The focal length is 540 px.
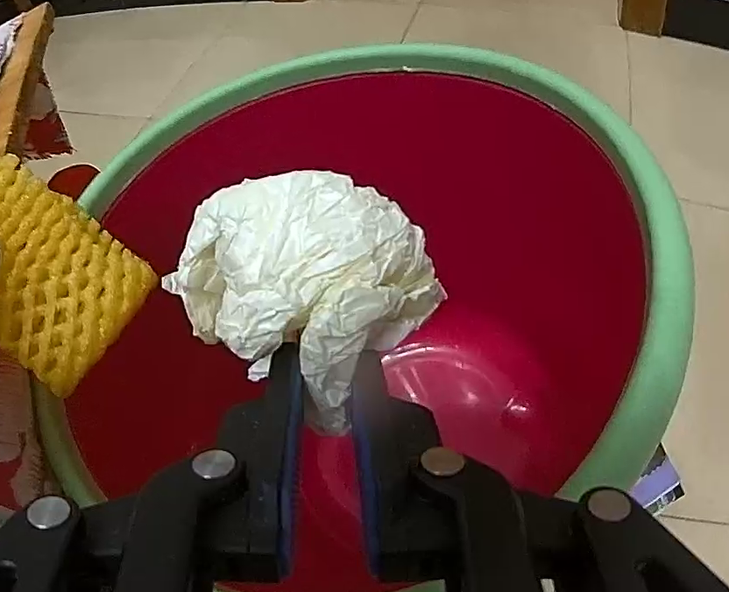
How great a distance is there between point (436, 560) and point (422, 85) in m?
0.215

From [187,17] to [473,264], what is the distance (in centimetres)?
135.5

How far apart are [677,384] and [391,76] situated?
0.186 m

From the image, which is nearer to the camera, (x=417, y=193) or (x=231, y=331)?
(x=231, y=331)

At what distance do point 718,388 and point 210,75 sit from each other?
117.8 cm

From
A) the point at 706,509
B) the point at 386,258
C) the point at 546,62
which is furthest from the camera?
the point at 546,62

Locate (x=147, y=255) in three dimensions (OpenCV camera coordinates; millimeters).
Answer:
(-107, -18, 252)

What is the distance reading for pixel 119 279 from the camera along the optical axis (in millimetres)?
156

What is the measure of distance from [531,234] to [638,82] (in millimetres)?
870

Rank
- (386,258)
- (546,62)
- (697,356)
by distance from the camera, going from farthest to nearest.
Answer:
(546,62) → (697,356) → (386,258)

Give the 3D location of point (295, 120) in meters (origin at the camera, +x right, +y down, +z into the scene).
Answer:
(-0.034, -0.088, 0.261)

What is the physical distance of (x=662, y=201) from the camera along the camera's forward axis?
14.0 cm

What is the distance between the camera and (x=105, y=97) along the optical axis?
1.178m

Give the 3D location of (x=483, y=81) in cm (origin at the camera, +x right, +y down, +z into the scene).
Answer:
(5.3, -9.1, 21.5)

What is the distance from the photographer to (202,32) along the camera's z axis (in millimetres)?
1242

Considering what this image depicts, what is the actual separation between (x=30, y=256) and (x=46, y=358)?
34 mm

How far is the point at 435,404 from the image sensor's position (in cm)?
38.7

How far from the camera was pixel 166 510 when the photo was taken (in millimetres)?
67

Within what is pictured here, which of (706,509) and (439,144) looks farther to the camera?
(706,509)

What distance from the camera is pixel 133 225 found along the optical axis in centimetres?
24.0

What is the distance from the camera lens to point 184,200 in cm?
25.8

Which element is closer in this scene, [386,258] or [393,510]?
[393,510]

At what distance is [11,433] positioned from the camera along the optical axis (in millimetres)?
151
